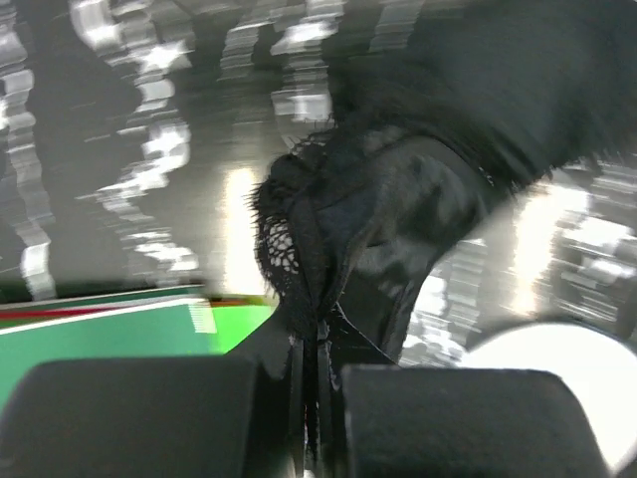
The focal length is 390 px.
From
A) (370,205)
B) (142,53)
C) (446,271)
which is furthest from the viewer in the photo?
(446,271)

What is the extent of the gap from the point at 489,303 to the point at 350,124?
0.15 m

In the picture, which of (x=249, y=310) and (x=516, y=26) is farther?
(x=249, y=310)

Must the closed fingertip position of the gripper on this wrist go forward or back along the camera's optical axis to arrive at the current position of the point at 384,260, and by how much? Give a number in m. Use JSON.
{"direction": "forward", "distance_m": 0.070}

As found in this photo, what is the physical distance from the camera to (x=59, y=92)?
22.7 cm

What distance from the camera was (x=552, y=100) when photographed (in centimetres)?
21.4

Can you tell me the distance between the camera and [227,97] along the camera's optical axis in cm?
22.6

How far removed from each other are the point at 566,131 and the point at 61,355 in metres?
0.34

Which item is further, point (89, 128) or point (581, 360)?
point (581, 360)

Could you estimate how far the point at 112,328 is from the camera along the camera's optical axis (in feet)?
0.81

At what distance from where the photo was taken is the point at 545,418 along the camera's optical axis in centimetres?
3.1

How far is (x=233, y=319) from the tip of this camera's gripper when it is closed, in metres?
0.13

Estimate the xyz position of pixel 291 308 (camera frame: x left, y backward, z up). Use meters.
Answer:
(0.009, -0.115, -0.019)

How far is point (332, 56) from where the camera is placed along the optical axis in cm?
21.8

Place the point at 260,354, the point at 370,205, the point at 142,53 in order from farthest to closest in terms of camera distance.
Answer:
the point at 142,53, the point at 370,205, the point at 260,354

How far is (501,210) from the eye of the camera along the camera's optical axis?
0.24m

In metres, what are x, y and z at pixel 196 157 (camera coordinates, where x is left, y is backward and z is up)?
(0.076, -0.239, 0.052)

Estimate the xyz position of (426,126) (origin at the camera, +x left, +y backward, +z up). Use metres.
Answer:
(-0.061, -0.221, 0.066)

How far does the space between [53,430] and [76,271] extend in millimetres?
277

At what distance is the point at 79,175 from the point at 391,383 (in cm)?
26.9

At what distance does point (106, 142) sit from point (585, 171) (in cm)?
29.5

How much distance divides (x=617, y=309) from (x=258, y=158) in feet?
0.87

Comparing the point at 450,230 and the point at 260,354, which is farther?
the point at 450,230

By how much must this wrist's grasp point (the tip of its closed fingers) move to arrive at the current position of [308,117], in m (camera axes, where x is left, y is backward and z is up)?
(0.005, -0.080, 0.093)

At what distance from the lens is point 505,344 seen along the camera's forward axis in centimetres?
27.1

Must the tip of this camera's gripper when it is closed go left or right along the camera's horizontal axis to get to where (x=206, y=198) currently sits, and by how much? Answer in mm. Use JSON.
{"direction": "left", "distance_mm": 70}

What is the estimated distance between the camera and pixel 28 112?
231mm
